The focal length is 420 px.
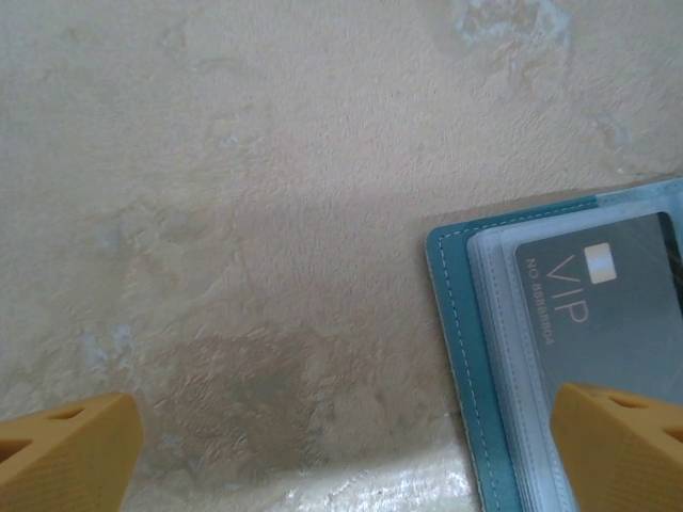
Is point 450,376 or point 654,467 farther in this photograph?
point 450,376

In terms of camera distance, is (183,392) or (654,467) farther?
(183,392)

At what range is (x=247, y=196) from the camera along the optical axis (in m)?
0.123

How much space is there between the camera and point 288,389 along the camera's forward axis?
0.120m

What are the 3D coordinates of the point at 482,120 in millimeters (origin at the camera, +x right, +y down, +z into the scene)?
(47, -43, 134)

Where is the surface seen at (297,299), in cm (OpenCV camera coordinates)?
(-1.2, 1.3, 12.2)

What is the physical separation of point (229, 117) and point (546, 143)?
0.102 metres

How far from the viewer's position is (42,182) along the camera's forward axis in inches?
4.56

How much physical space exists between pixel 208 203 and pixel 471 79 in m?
0.092

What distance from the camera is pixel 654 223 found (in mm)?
126

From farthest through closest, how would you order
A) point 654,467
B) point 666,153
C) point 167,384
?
point 666,153 > point 167,384 > point 654,467

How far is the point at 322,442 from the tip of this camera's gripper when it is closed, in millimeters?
33

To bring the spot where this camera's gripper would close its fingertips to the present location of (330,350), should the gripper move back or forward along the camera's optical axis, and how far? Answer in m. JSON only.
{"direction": "forward", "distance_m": 0.028}

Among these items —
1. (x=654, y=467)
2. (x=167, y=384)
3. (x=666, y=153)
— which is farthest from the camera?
(x=666, y=153)

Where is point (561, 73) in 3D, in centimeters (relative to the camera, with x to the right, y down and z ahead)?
(7.6, -6.1, 13.9)

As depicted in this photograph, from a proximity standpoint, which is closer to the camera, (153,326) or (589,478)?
(589,478)

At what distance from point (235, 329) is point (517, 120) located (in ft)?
0.364

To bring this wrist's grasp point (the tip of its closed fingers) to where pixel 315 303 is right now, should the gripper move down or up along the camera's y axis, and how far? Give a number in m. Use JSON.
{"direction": "up", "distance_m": 0.020}

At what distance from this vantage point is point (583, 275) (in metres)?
0.121

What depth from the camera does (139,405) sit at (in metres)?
0.114

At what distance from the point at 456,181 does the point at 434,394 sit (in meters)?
0.066

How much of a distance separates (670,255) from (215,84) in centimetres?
14.8

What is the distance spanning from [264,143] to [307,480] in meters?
0.099

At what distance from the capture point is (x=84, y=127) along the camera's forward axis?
4.66 inches

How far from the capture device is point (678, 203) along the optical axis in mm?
129

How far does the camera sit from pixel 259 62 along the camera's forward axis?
12.6 centimetres

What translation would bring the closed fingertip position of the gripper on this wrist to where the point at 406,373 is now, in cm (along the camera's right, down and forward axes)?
(2.0, 0.2, 3.1)
